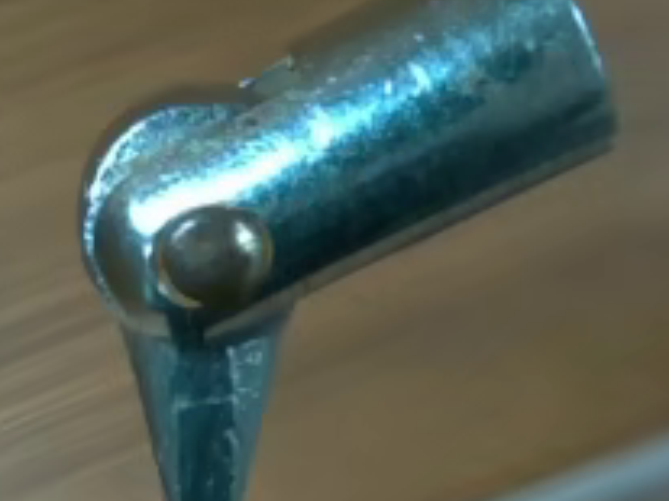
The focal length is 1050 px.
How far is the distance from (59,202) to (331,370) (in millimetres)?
115

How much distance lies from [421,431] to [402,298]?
0.047m

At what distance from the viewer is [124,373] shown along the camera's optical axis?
355 millimetres

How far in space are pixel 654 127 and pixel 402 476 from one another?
163mm

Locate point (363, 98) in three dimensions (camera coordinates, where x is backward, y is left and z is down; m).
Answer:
(-0.069, -0.002, -0.010)

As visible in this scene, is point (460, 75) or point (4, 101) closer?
point (460, 75)

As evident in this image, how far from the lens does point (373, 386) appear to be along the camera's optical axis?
1.186 feet

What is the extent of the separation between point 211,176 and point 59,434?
297mm

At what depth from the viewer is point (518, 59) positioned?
6.9 cm

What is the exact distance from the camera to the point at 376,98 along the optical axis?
69 mm

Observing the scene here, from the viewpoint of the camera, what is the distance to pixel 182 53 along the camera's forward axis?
399 mm

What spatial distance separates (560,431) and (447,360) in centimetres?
4.4

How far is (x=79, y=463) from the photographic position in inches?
13.49

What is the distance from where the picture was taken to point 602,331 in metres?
0.376

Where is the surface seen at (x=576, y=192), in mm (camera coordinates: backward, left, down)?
(-393, -86, -21)

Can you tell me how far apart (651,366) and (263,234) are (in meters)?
0.327

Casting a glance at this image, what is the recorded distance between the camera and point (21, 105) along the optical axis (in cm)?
38.6

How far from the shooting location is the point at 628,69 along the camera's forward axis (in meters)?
0.413

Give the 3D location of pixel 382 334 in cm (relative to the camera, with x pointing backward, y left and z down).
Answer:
(-36.8, -1.6, 2.9)
